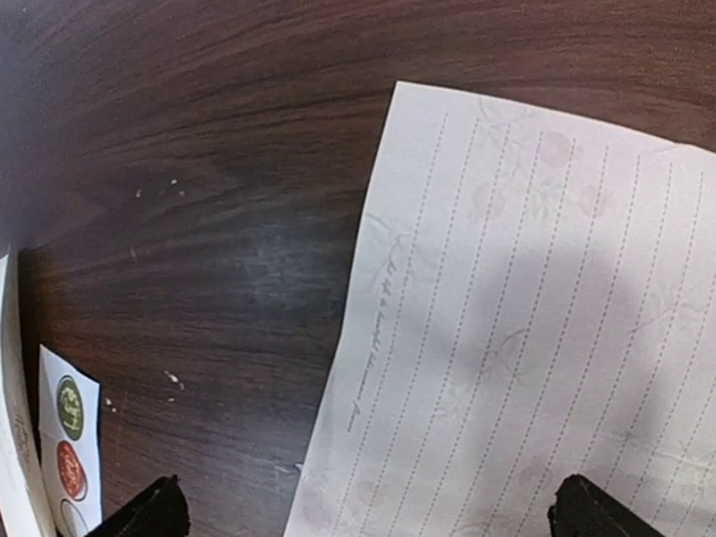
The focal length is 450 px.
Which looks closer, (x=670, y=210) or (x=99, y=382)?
(x=670, y=210)

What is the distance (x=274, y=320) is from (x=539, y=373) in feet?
0.248

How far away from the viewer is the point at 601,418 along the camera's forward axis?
89 millimetres

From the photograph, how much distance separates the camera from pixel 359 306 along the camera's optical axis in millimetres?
119

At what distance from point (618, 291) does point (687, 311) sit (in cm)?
1.8

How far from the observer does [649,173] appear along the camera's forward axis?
89 millimetres

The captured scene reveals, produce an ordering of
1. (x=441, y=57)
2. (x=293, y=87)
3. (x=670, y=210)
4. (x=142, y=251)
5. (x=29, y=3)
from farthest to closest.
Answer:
(x=29, y=3)
(x=142, y=251)
(x=293, y=87)
(x=441, y=57)
(x=670, y=210)

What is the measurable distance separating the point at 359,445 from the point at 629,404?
0.071m

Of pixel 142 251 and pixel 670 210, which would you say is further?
pixel 142 251

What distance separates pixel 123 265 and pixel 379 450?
0.125m

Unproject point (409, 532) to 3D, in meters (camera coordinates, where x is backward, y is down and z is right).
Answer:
(-0.107, 0.072, 0.014)

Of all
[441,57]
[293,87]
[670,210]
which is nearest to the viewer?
[670,210]

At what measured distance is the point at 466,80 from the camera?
111 mm

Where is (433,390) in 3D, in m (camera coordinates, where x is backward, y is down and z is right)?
(-0.108, 0.031, 0.019)

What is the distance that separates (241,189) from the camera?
5.54 inches

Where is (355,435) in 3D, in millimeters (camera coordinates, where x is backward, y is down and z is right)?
(-117, 46, -1)

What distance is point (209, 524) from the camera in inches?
5.48

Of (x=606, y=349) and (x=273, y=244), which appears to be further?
(x=273, y=244)

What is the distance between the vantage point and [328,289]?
124 millimetres

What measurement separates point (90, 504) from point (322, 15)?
0.238 metres

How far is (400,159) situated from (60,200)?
186 millimetres

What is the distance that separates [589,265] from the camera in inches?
3.72

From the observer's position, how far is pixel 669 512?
0.078 m
